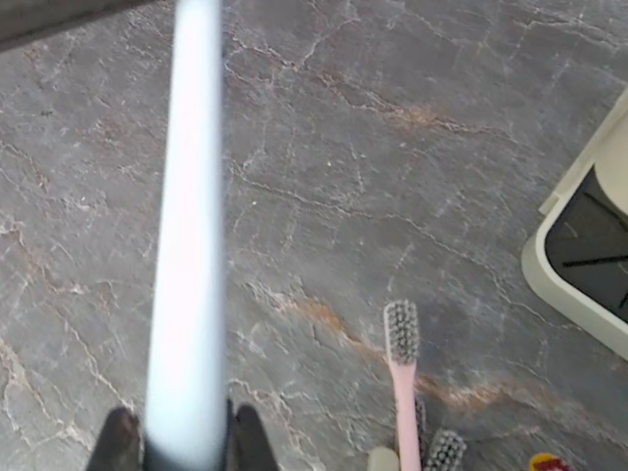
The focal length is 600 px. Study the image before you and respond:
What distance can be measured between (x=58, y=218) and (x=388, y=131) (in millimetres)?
164

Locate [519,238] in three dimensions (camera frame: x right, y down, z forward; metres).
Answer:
(0.080, -0.002, 0.279)

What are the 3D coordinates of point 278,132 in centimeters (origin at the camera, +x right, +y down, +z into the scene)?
(-1.8, -4.8, 29.5)

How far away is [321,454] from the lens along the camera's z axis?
9.89 inches

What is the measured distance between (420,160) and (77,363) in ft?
0.574

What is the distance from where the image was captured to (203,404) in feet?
0.296

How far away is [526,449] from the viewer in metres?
0.254

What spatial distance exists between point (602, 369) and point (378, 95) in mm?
133

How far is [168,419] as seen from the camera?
8.9 cm

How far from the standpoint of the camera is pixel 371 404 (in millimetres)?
257

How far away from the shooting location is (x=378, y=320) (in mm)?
267

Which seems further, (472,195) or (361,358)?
(472,195)

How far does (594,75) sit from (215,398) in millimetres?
270

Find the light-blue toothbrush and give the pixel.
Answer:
[191,145]

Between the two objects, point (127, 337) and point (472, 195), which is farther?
point (472, 195)

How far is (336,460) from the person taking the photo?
25.1 centimetres

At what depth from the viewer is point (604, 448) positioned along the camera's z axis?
0.254m

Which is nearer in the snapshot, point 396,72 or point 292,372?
point 292,372
